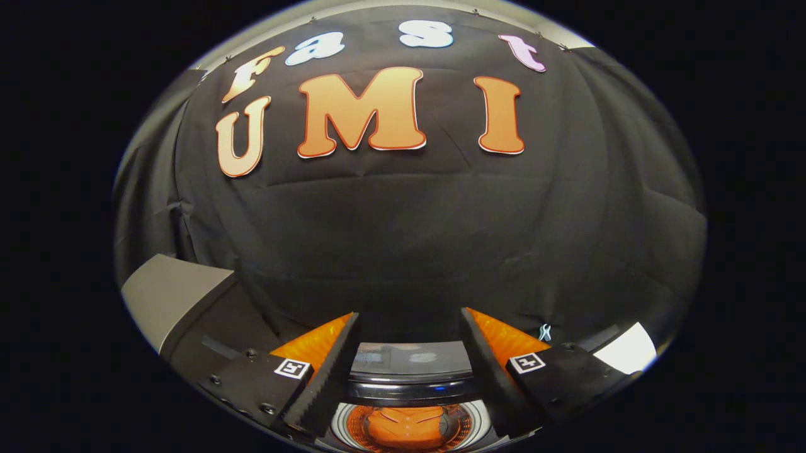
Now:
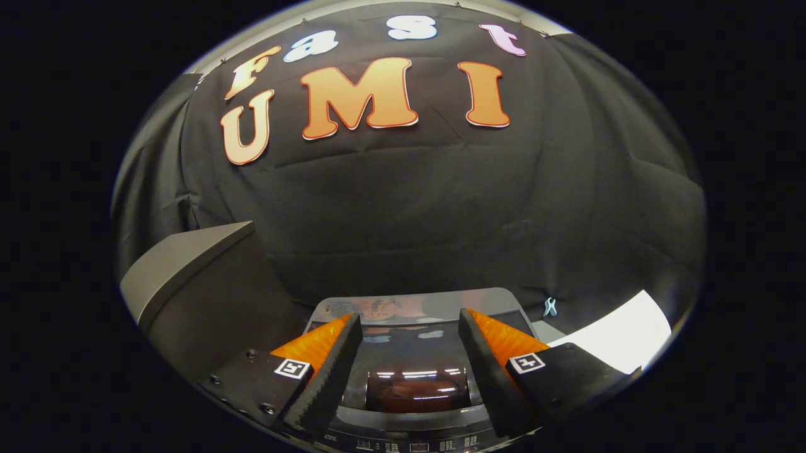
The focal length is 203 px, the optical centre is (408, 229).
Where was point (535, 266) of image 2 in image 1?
[534, 297]
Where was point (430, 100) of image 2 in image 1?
[440, 119]
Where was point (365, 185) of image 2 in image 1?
[363, 213]
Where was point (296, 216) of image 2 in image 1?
[290, 239]
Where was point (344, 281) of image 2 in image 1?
[337, 306]
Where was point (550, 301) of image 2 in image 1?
[545, 327]
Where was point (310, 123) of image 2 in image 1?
[307, 138]
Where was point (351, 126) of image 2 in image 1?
[351, 145]
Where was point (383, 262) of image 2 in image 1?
[379, 292]
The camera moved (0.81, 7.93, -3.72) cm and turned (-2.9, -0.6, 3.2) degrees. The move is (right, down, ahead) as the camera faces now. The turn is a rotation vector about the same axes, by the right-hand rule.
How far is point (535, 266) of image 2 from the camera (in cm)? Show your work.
Match in image 1: (534, 297)
Lens distortion: too large to triangulate
Depth ≈ 73.1 cm
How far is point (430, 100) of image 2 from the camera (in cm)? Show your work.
Match in image 1: (440, 119)
Lens distortion: too large to triangulate
Depth ≈ 50.3 cm
